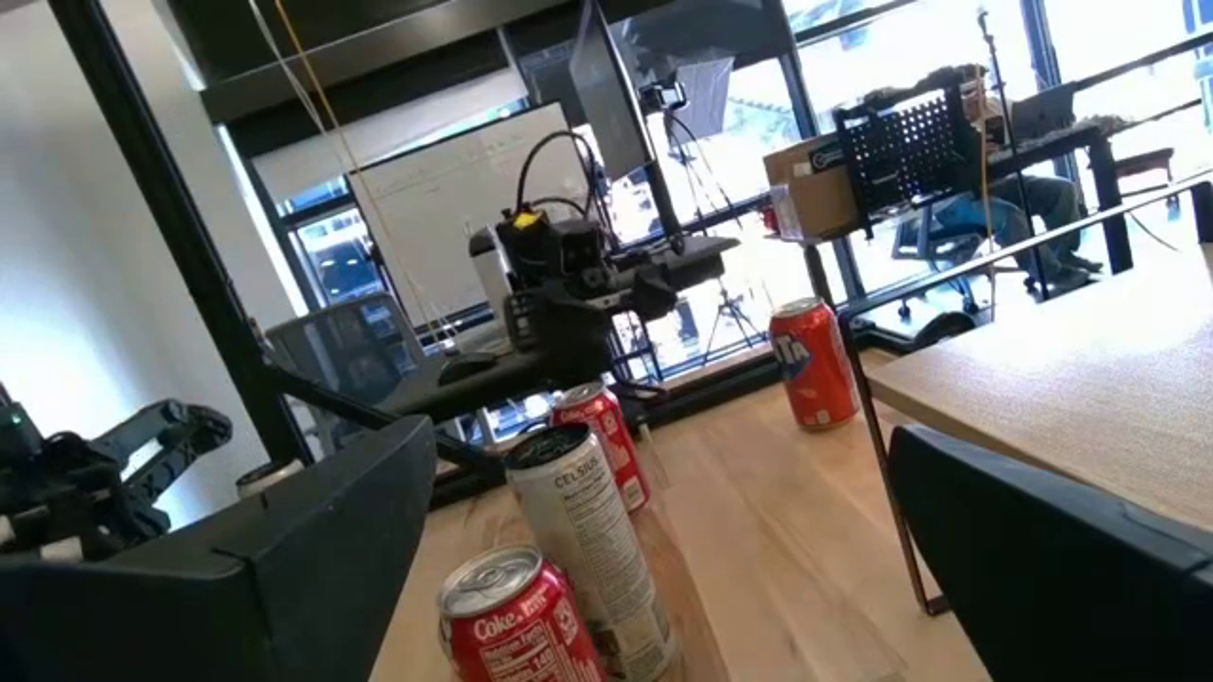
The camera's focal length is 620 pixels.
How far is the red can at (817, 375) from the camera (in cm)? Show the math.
Real size ≈ 12.6 cm
Edges: (795, 301), (832, 425)
Apparent size = √((832 − 795)² + (425 − 301)²) = 129 px
Depth = focal length × real size / apparent size = 620 × 12.6 / 129 = 60.6 cm
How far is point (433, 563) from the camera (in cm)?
63.6
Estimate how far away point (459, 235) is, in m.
3.46
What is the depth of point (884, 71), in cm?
350.0
